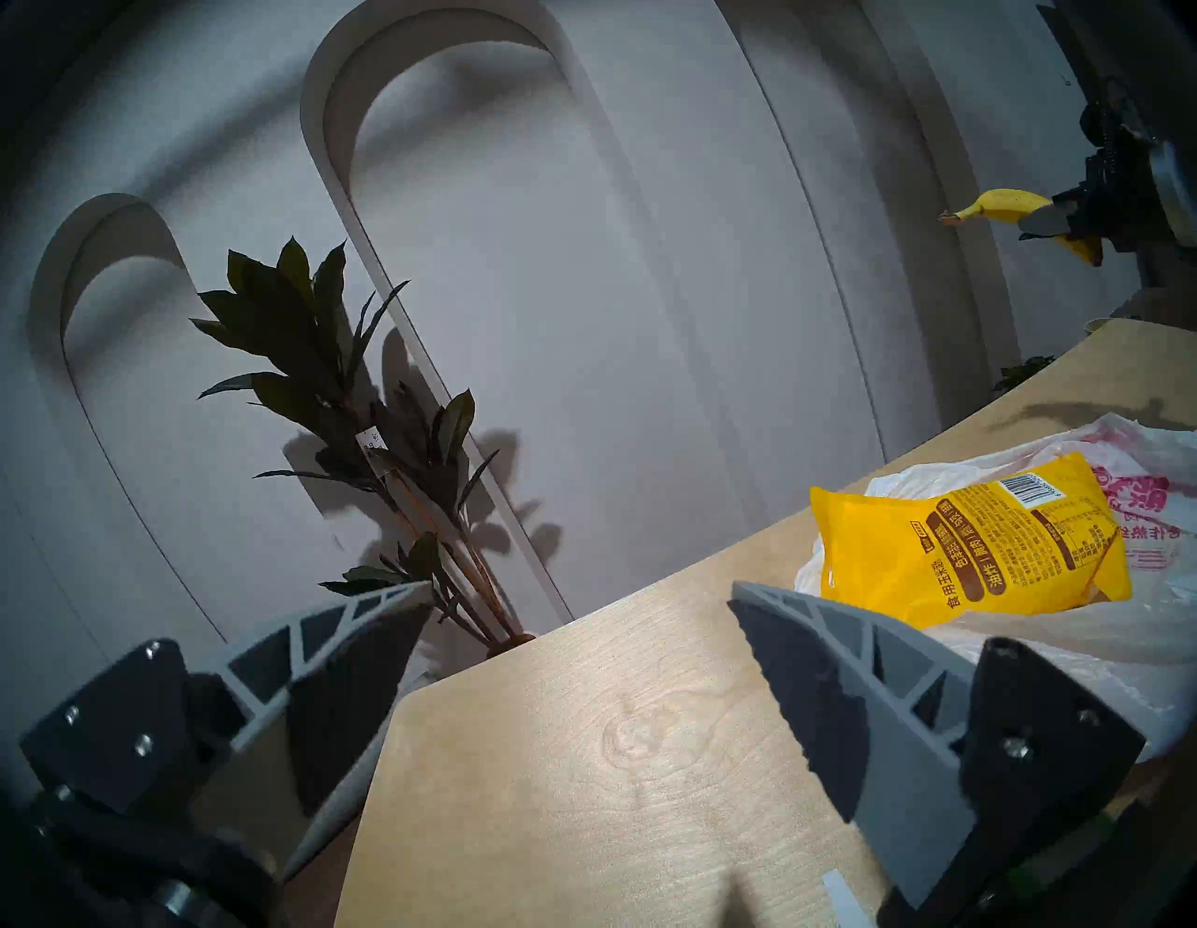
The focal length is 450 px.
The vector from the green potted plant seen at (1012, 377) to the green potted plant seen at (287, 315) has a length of 2288 mm.
